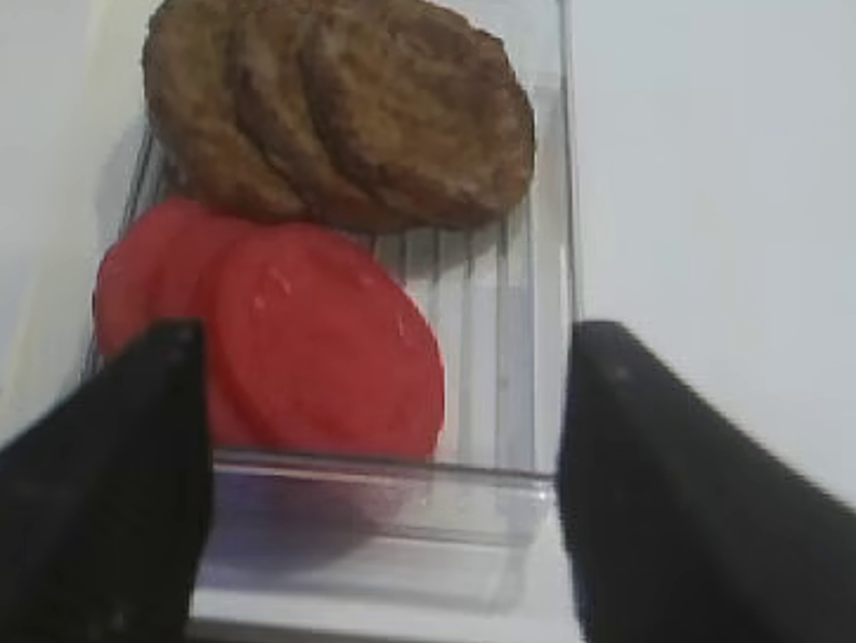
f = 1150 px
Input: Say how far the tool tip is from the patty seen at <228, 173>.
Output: 22.8 centimetres
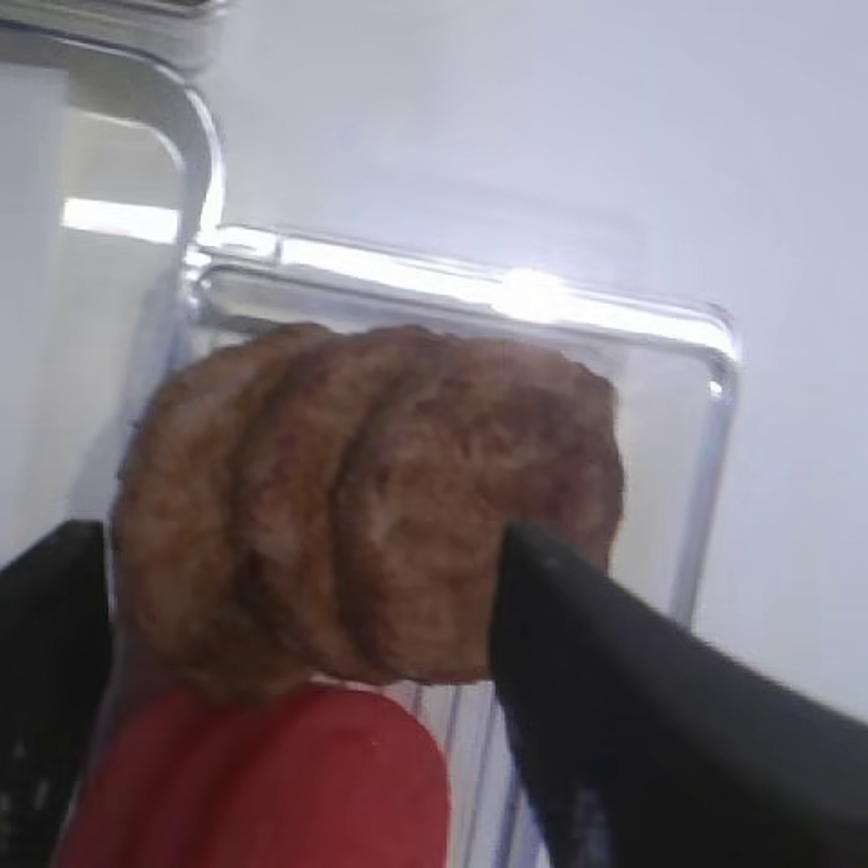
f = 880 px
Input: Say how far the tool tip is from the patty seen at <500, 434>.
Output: 10.5 centimetres
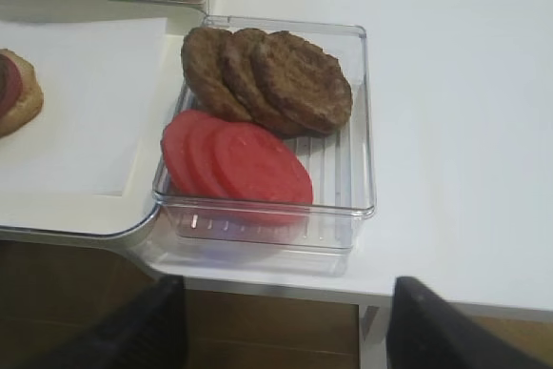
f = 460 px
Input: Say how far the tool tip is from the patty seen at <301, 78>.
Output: 26.3 centimetres
